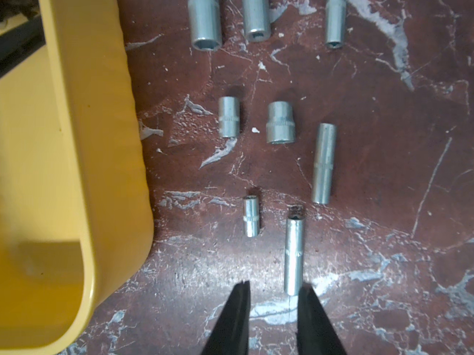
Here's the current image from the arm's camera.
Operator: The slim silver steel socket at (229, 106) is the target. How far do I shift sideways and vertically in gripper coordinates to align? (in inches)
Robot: 1.1 left and 1.7 up
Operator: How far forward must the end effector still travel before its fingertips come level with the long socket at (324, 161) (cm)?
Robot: 7.2
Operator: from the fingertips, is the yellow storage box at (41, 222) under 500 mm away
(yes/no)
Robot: yes
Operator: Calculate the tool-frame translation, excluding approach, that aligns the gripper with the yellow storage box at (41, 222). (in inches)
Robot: 7.7 left and 2.0 down
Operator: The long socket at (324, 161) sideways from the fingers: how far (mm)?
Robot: 31 right
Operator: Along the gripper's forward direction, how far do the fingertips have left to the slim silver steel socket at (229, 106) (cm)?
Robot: 9.2
